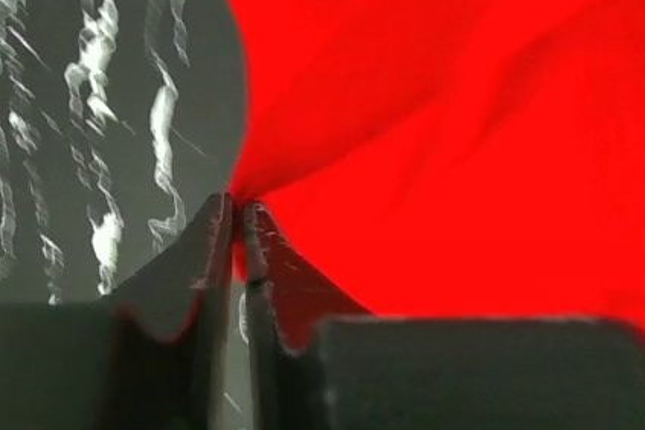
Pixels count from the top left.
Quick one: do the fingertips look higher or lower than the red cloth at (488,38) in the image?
lower
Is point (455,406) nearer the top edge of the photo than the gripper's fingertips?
no
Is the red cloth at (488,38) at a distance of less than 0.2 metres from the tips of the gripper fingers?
yes
